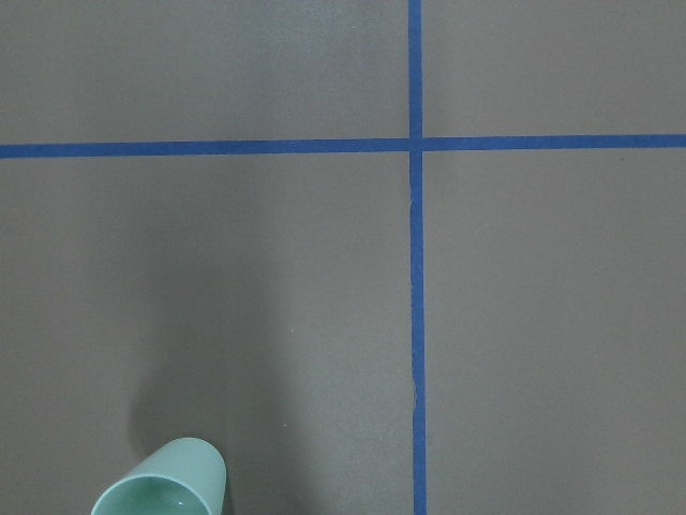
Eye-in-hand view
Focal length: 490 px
Point [455, 266] is how far from the camera? Measure in mm. about 381 mm
Point [566, 295] is how far from the camera? Measure in mm. about 384 mm
Point [311, 312] is how far from the camera? Measure in mm. about 380 mm
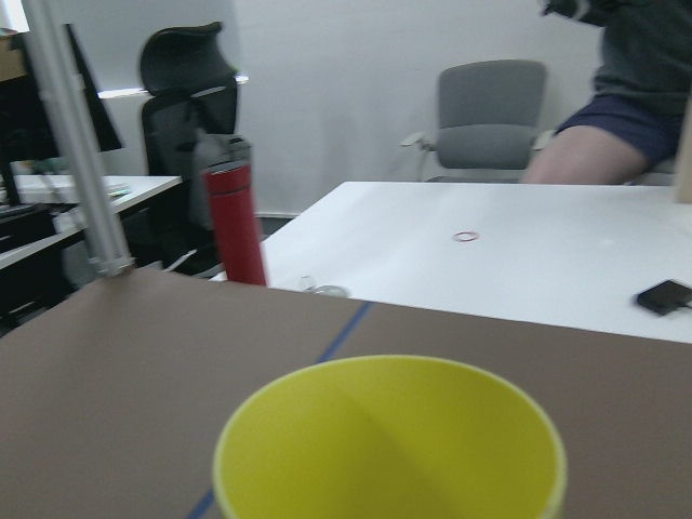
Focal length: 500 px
Point [100, 491] is how far from the camera? Measure in mm. about 366 mm
Point [601, 410] is how far from the camera? Measure in mm. about 376 mm
Point [455, 429] is how far from the camera? Measure in mm. about 143 mm
